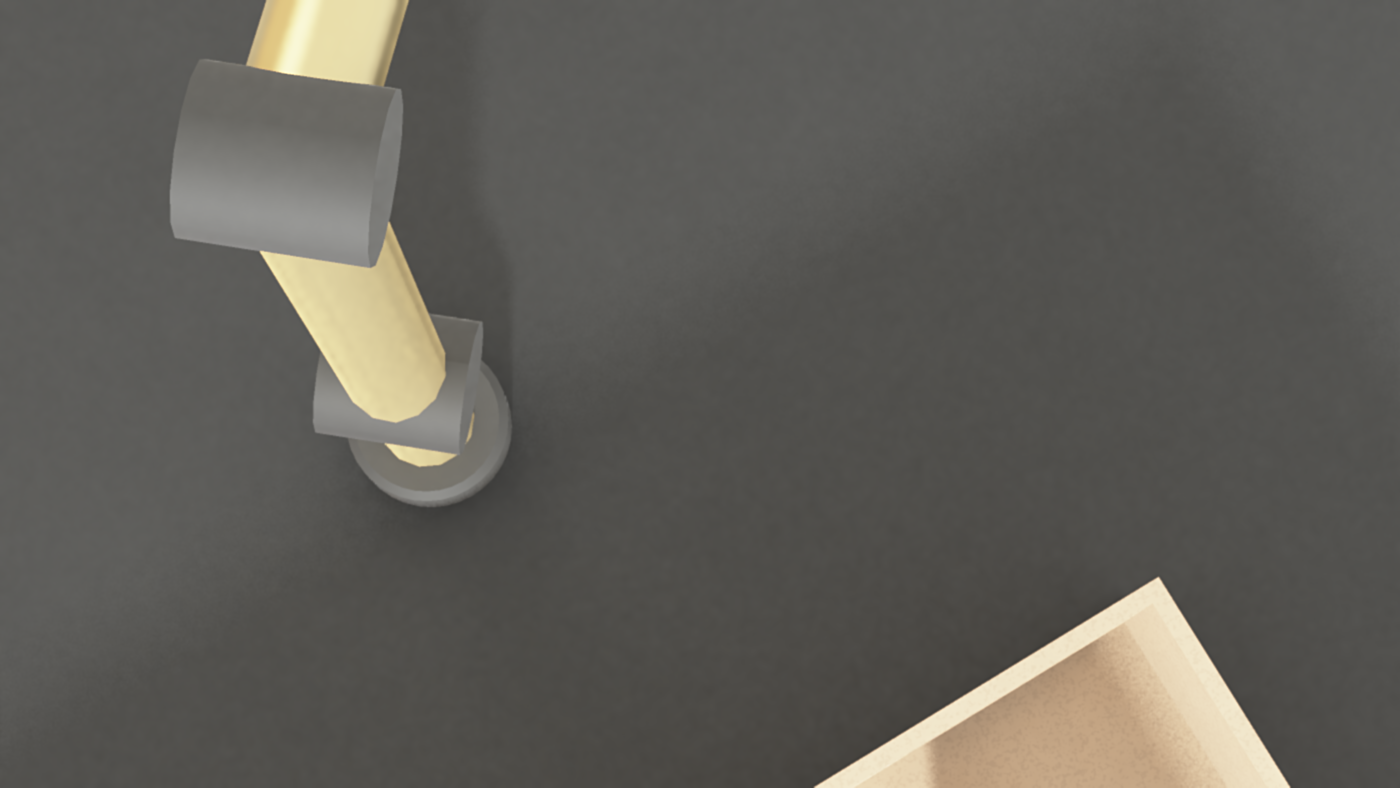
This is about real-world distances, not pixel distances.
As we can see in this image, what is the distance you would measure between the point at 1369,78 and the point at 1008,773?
372mm

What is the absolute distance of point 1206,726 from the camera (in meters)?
1.658

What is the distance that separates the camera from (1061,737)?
1711mm

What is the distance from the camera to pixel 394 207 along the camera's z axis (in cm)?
174.9

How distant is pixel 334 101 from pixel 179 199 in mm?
56

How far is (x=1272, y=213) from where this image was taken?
68.72 inches

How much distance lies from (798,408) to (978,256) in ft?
0.367

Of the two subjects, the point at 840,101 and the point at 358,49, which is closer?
the point at 358,49

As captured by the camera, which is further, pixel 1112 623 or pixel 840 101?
pixel 840 101

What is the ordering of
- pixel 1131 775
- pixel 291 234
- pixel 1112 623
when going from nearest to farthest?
pixel 291 234, pixel 1112 623, pixel 1131 775

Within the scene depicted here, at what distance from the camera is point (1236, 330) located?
173.8 centimetres

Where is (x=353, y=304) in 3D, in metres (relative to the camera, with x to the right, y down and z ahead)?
(-0.120, -0.031, 1.282)

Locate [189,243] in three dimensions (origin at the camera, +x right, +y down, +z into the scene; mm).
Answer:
(-242, -71, 1748)

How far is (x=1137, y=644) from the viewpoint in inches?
67.56

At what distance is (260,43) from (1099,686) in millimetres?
687

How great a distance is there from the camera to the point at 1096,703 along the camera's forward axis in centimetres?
171.3

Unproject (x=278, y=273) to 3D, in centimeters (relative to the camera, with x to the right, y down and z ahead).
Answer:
(-14.2, -4.1, 124.6)

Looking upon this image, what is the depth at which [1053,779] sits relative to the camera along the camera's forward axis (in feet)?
5.604

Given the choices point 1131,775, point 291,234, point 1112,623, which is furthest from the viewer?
point 1131,775

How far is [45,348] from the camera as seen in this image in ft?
5.714

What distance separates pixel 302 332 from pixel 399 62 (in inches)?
5.41

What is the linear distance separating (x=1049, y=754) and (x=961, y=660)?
5.9 cm
